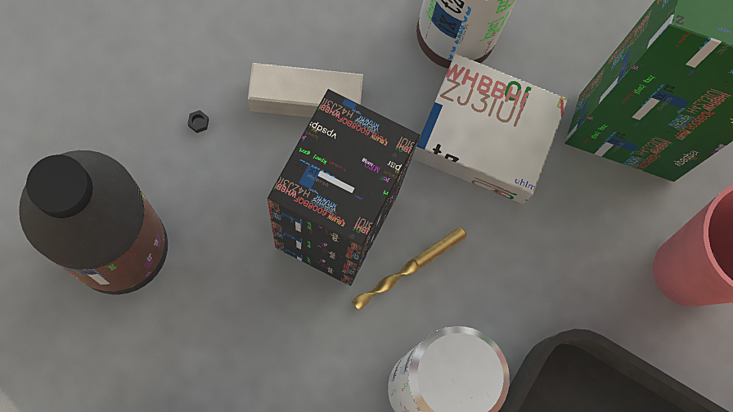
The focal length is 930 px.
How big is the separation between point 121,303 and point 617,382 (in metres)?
0.332

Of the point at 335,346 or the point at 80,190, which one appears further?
the point at 335,346

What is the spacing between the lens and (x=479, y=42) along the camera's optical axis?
2.036ft

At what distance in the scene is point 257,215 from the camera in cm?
63.0

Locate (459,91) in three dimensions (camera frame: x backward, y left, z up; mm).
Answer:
(-629, -63, 78)

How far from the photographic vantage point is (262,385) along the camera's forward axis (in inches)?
23.73

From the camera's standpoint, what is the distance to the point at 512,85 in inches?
24.91

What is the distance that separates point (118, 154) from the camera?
2.080ft

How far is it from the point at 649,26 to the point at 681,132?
0.308 ft

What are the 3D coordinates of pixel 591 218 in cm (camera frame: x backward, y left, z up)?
(-64.4, -15.7, -0.9)

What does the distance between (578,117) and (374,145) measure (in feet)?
0.637

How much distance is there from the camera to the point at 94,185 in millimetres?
486

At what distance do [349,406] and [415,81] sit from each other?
0.759 ft

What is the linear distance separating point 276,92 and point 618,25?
25.8 cm

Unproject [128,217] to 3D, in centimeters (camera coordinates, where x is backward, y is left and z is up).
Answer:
(-50.6, 13.0, -0.6)

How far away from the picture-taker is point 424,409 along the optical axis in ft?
1.563

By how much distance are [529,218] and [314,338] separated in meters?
0.170

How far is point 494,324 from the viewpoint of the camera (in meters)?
0.622

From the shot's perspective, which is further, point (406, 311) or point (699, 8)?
point (406, 311)

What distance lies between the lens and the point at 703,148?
1.924 ft

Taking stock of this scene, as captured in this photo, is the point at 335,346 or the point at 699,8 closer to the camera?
the point at 699,8
